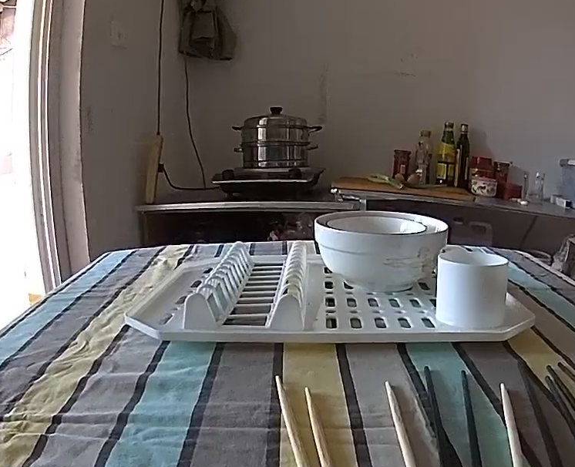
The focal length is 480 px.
closer to camera: the point at (353, 99) or the point at (200, 303)? Answer: point at (200, 303)
Tell me the distance from the camera to the point at (544, 176). I need it in feet. Number only. Answer: 5.2
what depth is the point at (262, 364) at
I need it in feet. Number only. Answer: 1.2
How far from the point at (545, 253) is the point at (200, 303)? I need it in feet. Number only. Answer: 5.5
Is it the point at (272, 374) or the point at (241, 62) that's closer to the camera? Answer: point at (272, 374)
Let me know whether the point at (545, 253) is farther from the camera than 4.4 feet. Answer yes or no. Answer: Yes
